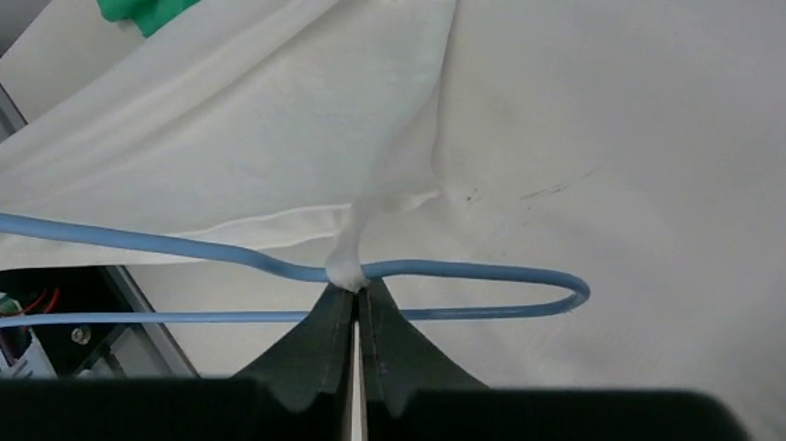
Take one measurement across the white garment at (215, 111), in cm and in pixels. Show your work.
Real span: about 16.2 cm
Endpoints: (169, 23), (285, 244)
Span in pixels = sqrt((285 - 169)^2 + (244 - 23)^2) = 250 px
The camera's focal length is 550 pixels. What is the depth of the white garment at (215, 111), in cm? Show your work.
Depth = focal length * real span / span in pixels = 550 * 16.2 / 250 = 35.6 cm
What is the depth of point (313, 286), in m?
0.344
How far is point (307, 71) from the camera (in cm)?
36.7
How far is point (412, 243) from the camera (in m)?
0.328
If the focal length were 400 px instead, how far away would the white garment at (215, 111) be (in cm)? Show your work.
Depth = focal length * real span / span in pixels = 400 * 16.2 / 250 = 25.9 cm
